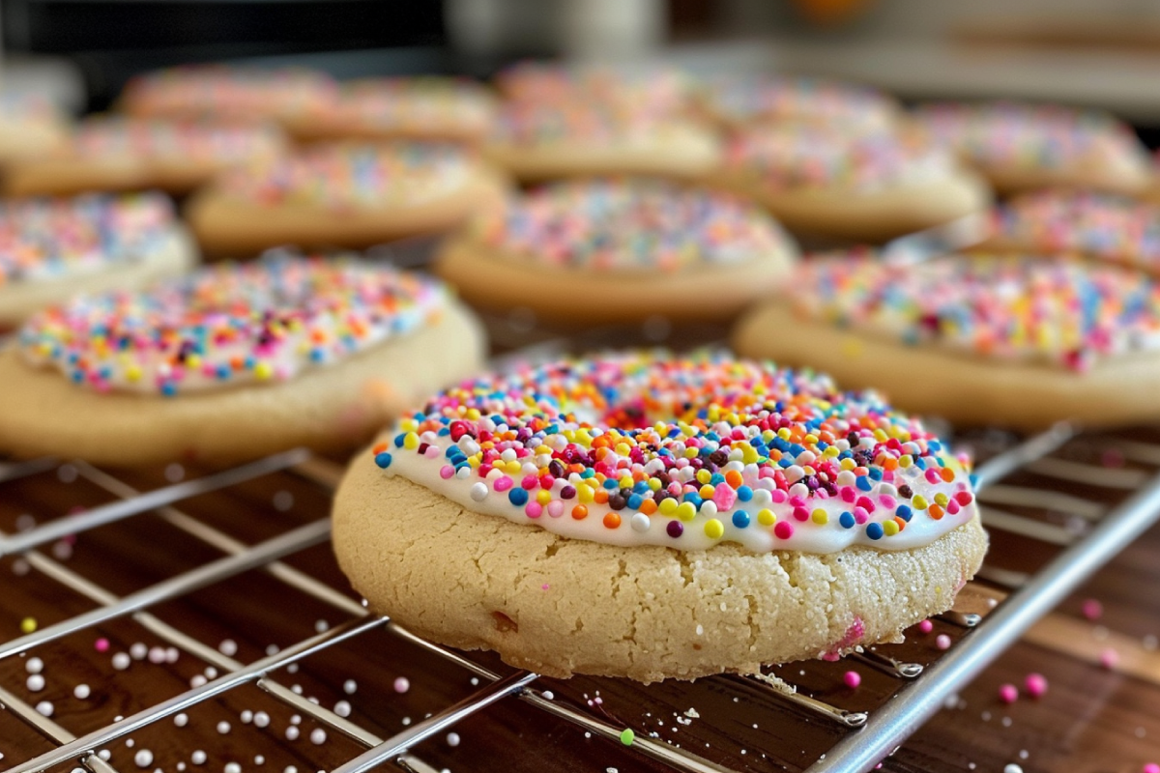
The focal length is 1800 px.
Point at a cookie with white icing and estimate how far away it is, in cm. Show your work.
Position in the image: (659, 517)
Edge pixels: (334, 517), (974, 517)
Apparent size = 974 - 334 = 640 px
Physical size: about 7.3 cm
Depth = focal length * physical size / apparent size = 1800 * 7.3 / 640 = 20.5 cm
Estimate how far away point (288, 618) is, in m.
0.230
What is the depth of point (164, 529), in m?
0.256
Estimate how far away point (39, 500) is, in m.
0.266
